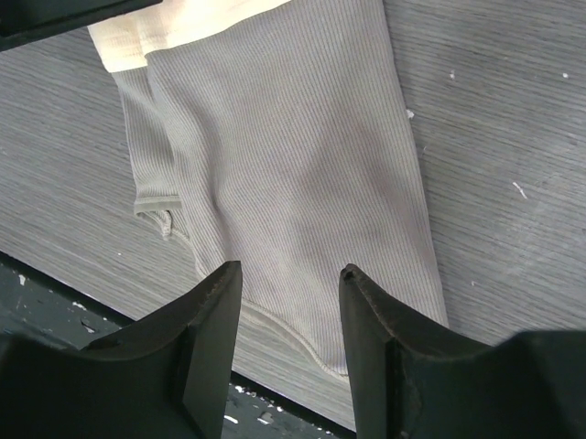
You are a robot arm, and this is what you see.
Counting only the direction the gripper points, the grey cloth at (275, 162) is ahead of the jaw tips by 83mm.
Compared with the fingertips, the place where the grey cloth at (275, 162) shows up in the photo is higher.
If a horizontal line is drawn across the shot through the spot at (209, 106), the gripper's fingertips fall below it.
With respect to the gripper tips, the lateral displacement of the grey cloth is 8mm to the left.
